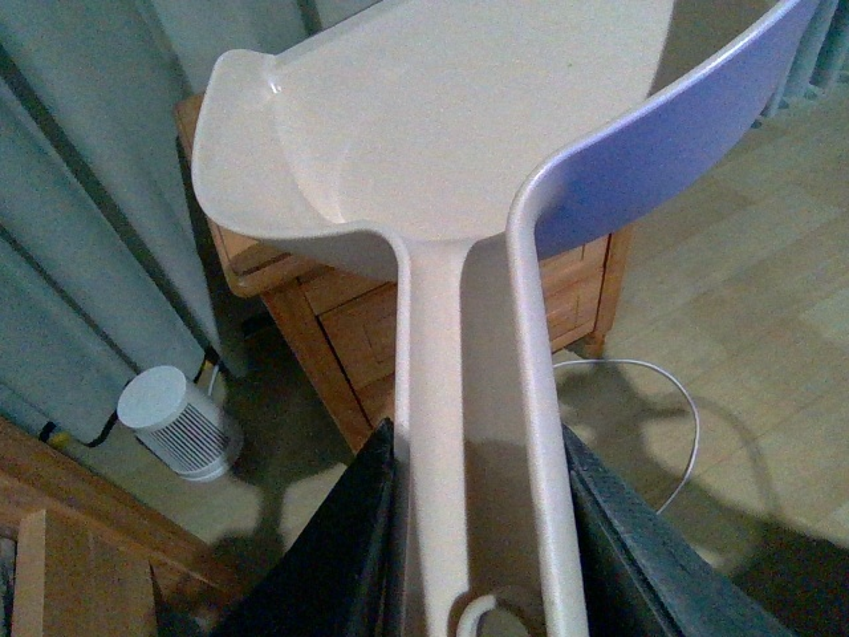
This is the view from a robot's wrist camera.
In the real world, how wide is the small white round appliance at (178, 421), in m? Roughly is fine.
Best guess: 0.11 metres.
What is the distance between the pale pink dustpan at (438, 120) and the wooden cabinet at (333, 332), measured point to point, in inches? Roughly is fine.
Estimated: 14 inches.
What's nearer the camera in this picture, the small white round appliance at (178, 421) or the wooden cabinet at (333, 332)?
I'd say the wooden cabinet.
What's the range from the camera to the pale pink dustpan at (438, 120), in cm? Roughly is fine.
Estimated at 22 centimetres.
